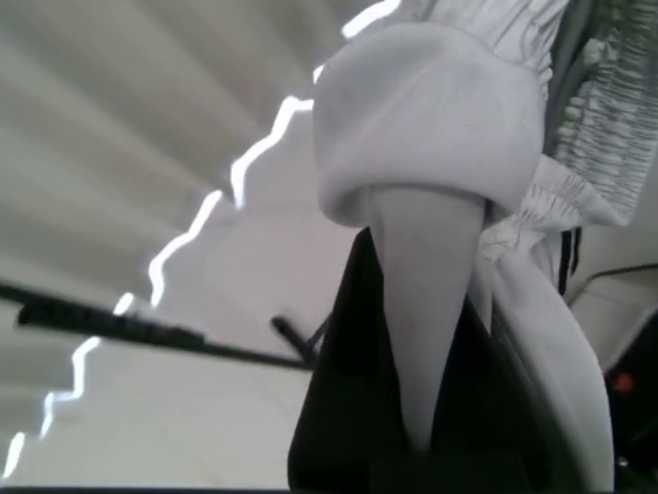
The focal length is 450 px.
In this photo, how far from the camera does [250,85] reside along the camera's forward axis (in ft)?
4.18

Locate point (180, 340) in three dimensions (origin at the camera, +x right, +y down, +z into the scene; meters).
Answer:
(-0.225, 0.144, 0.690)

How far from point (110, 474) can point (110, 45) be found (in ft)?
3.71

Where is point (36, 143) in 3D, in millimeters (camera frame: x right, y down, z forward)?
(-643, -228, 1010)

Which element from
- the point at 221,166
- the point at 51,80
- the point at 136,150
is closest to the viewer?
the point at 51,80

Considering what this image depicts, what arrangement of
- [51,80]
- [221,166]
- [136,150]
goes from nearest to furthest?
1. [51,80]
2. [136,150]
3. [221,166]

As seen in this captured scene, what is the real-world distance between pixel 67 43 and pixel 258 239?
64.5 cm

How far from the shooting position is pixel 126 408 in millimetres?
1329

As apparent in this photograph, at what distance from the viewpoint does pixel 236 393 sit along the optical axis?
47.29 inches

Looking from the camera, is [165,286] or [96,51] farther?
[165,286]

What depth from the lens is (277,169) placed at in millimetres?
1373

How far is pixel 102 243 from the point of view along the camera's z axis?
4.192 feet

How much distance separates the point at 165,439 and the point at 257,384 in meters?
0.32

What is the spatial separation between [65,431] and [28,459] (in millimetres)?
155

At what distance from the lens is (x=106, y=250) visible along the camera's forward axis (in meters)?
1.29

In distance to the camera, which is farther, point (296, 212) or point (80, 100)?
point (296, 212)

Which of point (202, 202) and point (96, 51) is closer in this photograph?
point (96, 51)

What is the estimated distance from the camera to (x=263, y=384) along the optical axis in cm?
117.4

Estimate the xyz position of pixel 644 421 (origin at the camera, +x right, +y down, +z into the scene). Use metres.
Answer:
(0.480, 0.266, 0.641)

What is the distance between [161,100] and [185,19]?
203 millimetres

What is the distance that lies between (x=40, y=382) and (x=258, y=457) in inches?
28.23

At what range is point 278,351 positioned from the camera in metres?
1.19

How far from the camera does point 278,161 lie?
1.38m
